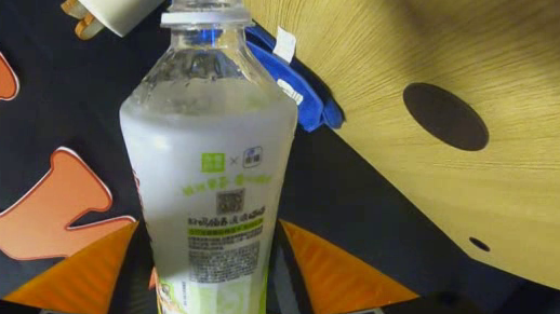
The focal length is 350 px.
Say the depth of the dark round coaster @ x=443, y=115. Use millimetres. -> 300 millimetres.
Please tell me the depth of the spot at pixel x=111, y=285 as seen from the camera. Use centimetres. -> 10 centimetres.
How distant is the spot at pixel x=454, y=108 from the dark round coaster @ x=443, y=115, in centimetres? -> 3 centimetres.
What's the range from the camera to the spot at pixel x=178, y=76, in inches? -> 4 inches.
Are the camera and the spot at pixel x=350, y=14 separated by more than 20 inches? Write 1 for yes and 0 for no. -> 0
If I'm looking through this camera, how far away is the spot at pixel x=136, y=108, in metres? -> 0.09 metres.
